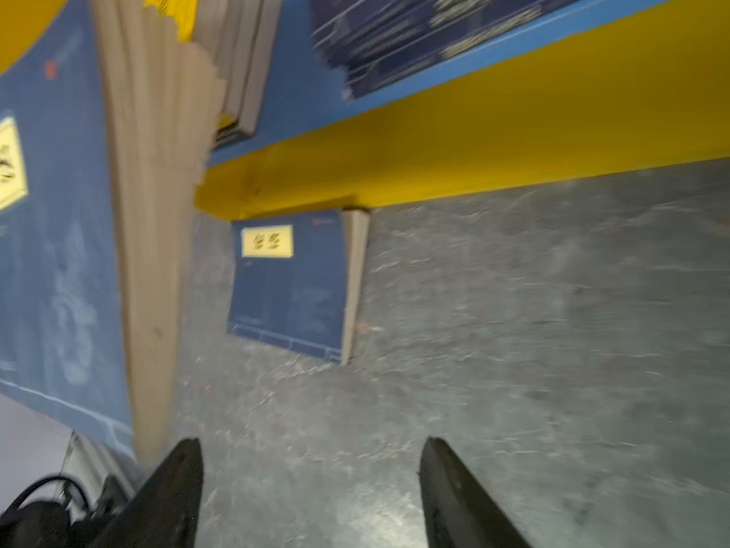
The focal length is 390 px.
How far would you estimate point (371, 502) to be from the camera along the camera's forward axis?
315 millimetres

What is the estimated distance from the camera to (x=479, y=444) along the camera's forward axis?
0.28m

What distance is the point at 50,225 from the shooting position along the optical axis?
0.13 m

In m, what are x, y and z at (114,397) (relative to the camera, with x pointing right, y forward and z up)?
(-0.082, 0.120, -0.038)

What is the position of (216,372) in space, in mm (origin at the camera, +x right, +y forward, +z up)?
(-184, 464, -112)

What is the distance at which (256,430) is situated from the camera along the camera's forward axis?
1.322ft

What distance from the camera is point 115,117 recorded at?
10.5 centimetres

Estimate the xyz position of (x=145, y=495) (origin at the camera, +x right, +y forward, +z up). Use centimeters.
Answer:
(-4.1, 7.1, -3.9)

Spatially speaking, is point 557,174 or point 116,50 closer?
point 116,50

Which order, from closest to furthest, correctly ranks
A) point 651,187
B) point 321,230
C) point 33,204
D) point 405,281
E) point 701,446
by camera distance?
point 33,204 → point 701,446 → point 651,187 → point 405,281 → point 321,230

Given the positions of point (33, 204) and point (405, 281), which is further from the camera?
point (405, 281)

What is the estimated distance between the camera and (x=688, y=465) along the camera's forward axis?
22.4cm

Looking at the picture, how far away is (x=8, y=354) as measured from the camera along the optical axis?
0.545ft

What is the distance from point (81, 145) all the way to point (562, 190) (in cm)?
27.6

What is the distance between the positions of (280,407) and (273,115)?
10.38 inches

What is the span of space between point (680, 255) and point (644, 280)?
20mm

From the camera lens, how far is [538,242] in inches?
11.04

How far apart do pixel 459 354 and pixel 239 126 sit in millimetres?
216

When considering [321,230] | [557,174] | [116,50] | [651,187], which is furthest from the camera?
[321,230]

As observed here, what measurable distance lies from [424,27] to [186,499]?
172mm

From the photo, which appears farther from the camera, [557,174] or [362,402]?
[362,402]

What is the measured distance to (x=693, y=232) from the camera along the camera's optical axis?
23.7cm

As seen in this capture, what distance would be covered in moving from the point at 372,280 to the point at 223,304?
23.2cm
